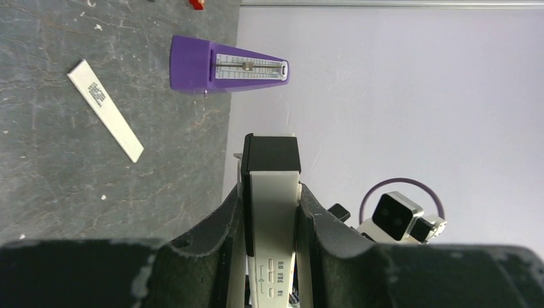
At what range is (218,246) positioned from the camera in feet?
0.225

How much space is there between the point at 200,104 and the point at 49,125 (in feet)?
1.158

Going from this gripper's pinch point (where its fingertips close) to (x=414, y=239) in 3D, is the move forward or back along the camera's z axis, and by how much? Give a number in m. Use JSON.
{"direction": "forward", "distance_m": 0.148}

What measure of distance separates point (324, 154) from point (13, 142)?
27.76 inches

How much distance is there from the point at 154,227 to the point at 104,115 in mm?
217

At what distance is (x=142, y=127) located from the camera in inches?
16.21

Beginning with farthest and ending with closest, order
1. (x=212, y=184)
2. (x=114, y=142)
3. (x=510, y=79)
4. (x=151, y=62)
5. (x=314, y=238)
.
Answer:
(x=510, y=79) → (x=212, y=184) → (x=151, y=62) → (x=114, y=142) → (x=314, y=238)

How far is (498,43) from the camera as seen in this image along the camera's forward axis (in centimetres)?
78.7

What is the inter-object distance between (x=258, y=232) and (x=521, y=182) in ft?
3.092

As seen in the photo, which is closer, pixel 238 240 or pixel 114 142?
pixel 238 240

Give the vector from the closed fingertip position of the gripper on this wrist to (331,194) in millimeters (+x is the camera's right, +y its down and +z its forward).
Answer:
(168, 102, 677)

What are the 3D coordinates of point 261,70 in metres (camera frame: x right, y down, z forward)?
(-0.026, -0.147, 0.483)

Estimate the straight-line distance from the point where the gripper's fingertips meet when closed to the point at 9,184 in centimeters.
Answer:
24.6

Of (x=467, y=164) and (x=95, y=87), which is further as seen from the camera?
(x=467, y=164)

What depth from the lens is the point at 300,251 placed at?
0.105 m

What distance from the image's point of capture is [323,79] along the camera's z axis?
0.847 meters

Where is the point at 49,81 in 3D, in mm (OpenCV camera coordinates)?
(-219, -70, 264)

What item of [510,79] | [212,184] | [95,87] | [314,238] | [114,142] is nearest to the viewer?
[314,238]

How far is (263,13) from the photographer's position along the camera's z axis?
2.898 ft

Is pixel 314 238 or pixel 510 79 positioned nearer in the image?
pixel 314 238

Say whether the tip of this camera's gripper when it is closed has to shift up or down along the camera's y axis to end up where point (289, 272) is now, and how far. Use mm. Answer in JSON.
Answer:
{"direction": "down", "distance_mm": 40}

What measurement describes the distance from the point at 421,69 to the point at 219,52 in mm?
625

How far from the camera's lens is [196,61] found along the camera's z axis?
0.470m

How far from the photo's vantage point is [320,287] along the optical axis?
0.063 meters

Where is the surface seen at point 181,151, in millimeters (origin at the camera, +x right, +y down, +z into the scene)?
(-186, -5, 540)

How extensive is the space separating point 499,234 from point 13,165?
1021mm

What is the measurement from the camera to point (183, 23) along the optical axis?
507 millimetres
